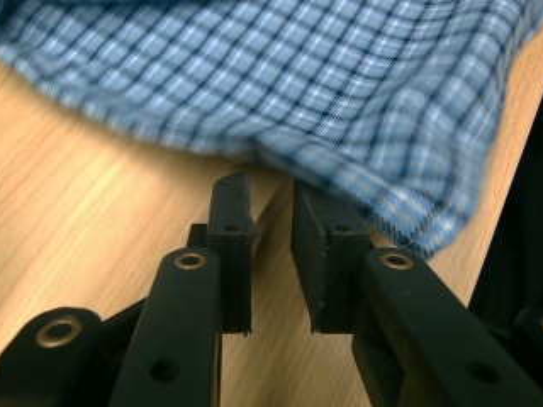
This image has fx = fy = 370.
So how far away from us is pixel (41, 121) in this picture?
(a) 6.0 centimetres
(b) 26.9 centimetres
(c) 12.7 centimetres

(c)

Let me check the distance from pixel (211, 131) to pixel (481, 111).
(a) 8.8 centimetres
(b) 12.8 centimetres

(a)

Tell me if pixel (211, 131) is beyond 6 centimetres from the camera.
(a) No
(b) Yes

(b)

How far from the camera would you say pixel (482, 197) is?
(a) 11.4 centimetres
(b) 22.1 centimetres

(a)

